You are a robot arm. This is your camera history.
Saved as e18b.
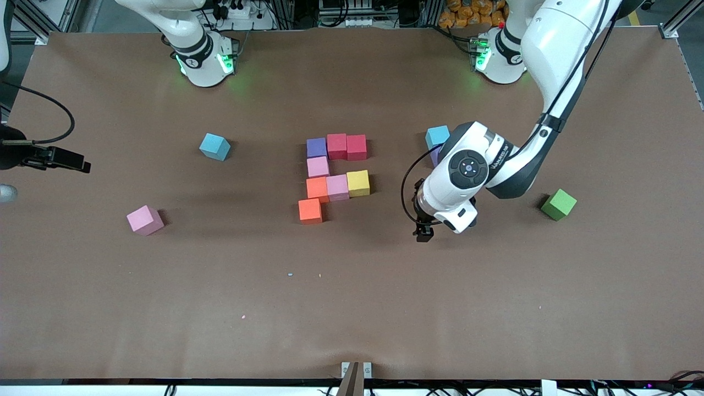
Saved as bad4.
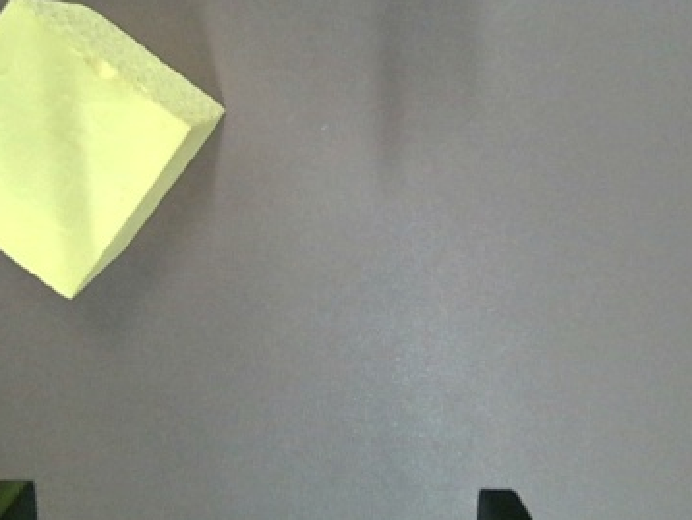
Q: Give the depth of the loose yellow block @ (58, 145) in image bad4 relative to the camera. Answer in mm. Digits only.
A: 202
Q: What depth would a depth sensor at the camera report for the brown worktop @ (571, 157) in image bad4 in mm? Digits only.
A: 260
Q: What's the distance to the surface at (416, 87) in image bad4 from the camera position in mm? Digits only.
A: 254
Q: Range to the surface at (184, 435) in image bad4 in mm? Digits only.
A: 292
